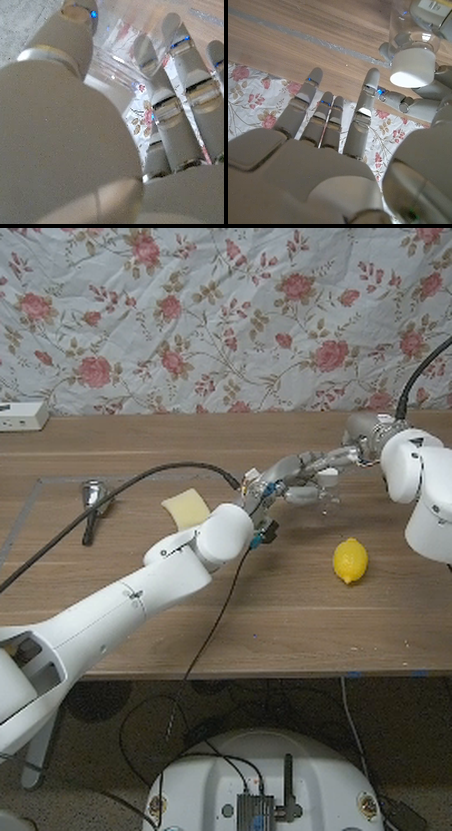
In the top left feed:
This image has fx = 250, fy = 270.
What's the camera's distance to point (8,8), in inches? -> 27.2 in.
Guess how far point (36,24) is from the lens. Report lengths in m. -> 0.749 m.
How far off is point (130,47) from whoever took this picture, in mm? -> 123 mm.
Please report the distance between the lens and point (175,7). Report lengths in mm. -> 122 mm.
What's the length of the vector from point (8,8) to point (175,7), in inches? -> 26.6 in.
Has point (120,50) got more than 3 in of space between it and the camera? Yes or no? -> Yes.
